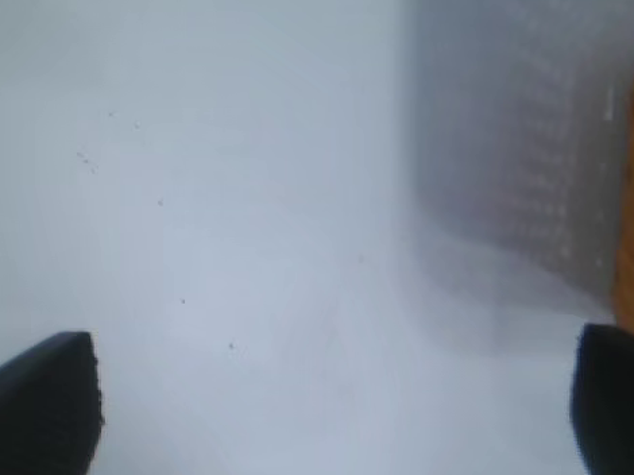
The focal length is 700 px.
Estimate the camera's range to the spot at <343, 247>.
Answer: 29 centimeters
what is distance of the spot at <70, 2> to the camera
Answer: 26 centimeters
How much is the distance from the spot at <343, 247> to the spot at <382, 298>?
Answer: 3 centimeters
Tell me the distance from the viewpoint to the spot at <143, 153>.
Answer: 27 centimeters
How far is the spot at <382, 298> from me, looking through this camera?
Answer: 29 centimeters
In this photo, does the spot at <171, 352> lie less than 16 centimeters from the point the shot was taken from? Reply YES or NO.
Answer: NO
